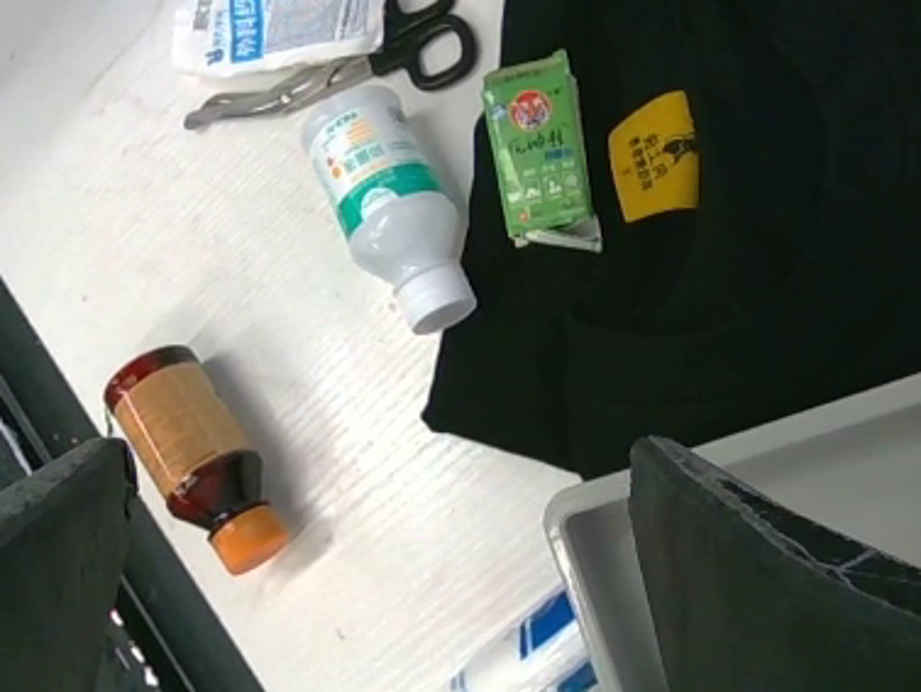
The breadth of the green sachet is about 3.3cm.
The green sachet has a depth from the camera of 35.6cm.
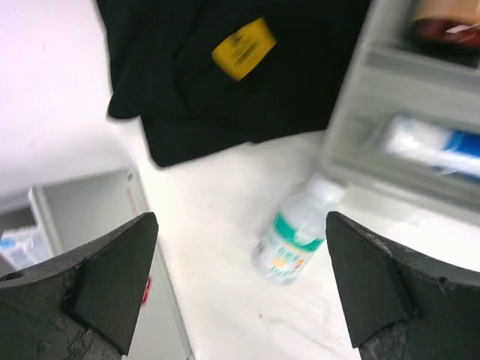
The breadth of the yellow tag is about 3.0cm.
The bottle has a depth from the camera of 23.5cm.
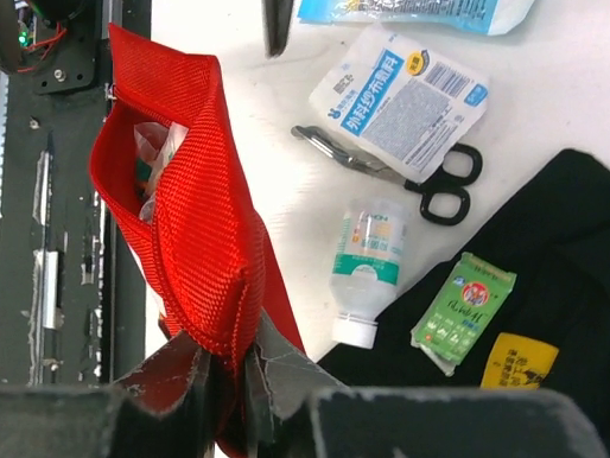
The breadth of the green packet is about 3.4cm.
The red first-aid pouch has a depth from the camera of 10.8cm.
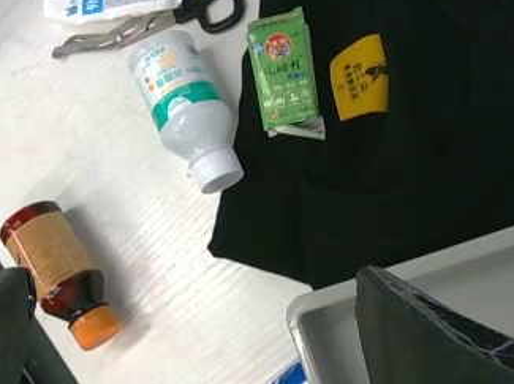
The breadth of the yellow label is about 3.0cm.
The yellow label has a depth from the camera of 33.2cm.
